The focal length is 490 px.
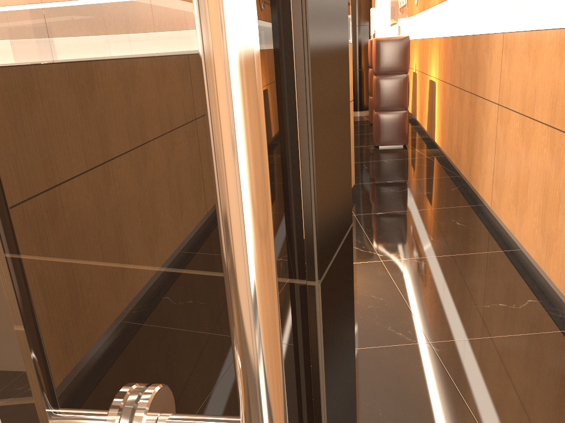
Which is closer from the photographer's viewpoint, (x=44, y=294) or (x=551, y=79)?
(x=44, y=294)

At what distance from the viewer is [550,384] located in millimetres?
2100

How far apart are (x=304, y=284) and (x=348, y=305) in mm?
435

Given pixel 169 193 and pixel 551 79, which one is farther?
pixel 551 79

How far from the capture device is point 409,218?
164 inches

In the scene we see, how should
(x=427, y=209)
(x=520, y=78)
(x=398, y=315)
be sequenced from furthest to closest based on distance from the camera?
(x=427, y=209) → (x=520, y=78) → (x=398, y=315)

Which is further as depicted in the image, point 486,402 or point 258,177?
point 486,402

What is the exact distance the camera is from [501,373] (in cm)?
219

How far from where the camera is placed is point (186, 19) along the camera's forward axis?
0.34 metres

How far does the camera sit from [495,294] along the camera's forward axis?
113 inches

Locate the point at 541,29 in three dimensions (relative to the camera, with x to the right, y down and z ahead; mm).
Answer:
(1510, -1063, 2852)

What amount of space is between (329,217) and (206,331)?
0.82 metres

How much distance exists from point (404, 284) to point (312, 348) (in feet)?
6.57

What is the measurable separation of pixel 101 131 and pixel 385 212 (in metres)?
4.26

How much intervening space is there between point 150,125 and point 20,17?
0.11 meters

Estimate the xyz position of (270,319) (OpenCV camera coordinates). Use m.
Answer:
(-0.01, 0.05, 0.22)

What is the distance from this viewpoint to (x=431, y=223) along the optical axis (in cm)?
401

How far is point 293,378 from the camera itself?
859 mm

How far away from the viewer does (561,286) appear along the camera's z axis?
103 inches

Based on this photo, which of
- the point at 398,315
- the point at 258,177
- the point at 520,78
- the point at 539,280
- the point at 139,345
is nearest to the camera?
the point at 258,177

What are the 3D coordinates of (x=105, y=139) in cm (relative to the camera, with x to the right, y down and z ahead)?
(-8, -3, 23)

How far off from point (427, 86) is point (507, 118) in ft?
13.1

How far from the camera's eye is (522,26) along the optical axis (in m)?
3.16
